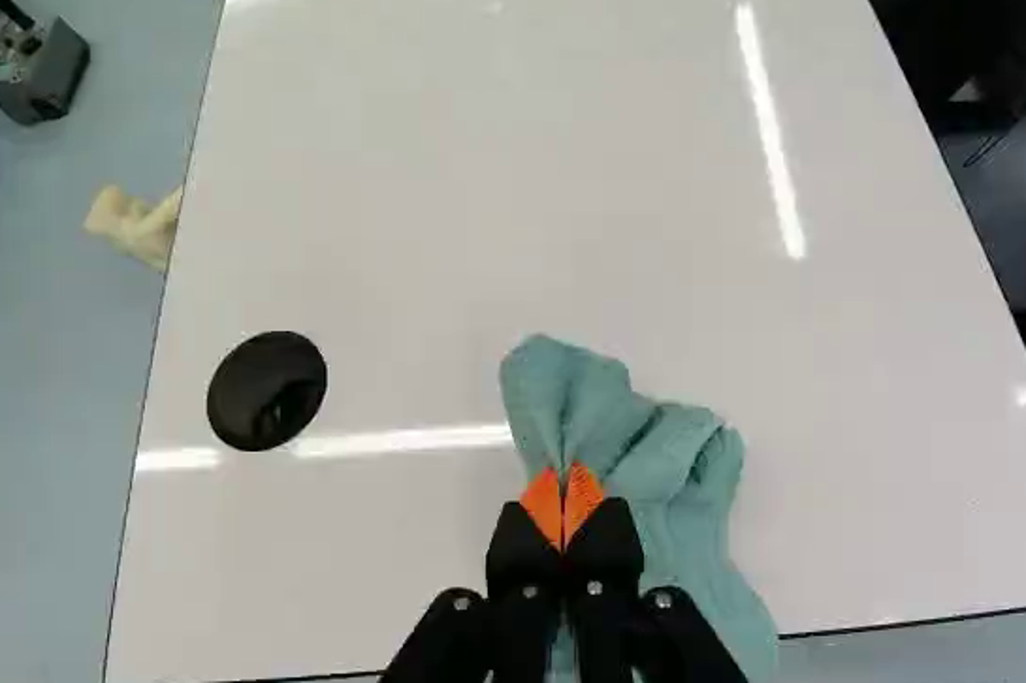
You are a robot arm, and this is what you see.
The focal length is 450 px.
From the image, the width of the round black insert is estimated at 83 mm.
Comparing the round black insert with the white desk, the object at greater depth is the white desk.
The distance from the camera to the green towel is 233 mm.
